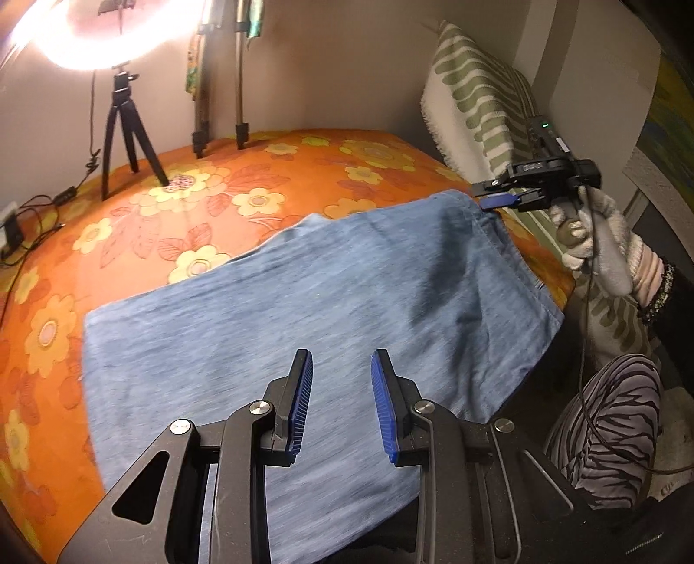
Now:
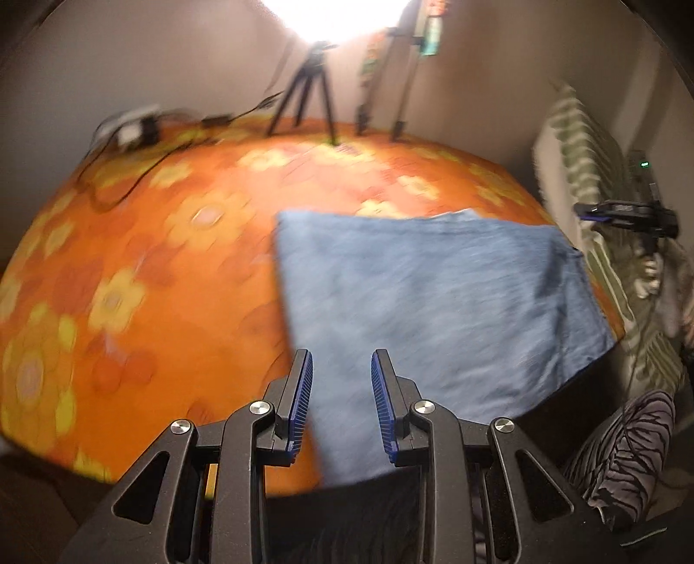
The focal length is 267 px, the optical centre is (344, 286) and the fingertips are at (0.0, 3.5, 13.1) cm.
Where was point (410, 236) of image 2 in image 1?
[220, 293]
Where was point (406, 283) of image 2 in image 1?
[206, 372]
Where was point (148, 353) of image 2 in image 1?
[45, 487]
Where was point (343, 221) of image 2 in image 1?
[140, 306]
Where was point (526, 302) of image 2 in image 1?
[397, 338]
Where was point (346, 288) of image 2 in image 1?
[138, 403]
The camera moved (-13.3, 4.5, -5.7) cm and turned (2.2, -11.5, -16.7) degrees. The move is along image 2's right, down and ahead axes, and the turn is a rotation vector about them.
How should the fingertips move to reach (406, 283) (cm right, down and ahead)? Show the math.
Same point in image 1: (206, 372)
Lens distortion: too large to triangulate
Depth by eye ≈ 23.6 cm
Right of the camera = (x - centre x) × depth / focal length = (406 - 344) × 23.6 / 267 = 5.5 cm
Down from the camera = (y - centre y) × depth / focal length = (283 - 286) × 23.6 / 267 = -0.3 cm
Offset = (right, down, depth) - fingertips = (5.5, -0.3, 23.6) - (0.0, 3.5, 13.1) = (5.5, -3.8, 10.5) cm
Would closing now pinch that exact spot? no
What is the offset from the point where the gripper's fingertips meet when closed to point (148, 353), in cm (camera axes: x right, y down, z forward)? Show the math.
Same point in image 1: (45, 487)
Lens distortion: too large to triangulate
Depth by eye ≈ 16.1 cm
Right of the camera ≈ -15.2 cm
Down from the camera ≈ 5.2 cm
Offset = (right, down, depth) - fingertips = (-15.2, 5.2, 16.1) - (0.0, 3.5, 13.1) = (-15.2, 1.7, 3.0) cm
Would closing now pinch that exact spot? no
